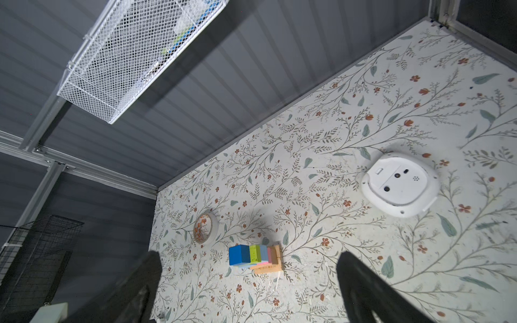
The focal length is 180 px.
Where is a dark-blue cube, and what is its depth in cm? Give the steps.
Pixel: (239, 251)
Opposite edges: (229, 255), (249, 254)
Apparent size = √((249 − 229)² + (255 − 254)²) = 20 px
Actual size ≈ 3.9 cm
Distance from the camera = focal length × actual size ÷ apparent size = 180 × 3.9 ÷ 20 = 35.1 cm
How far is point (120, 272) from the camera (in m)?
0.71
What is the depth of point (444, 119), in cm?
34.7
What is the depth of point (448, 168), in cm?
31.7
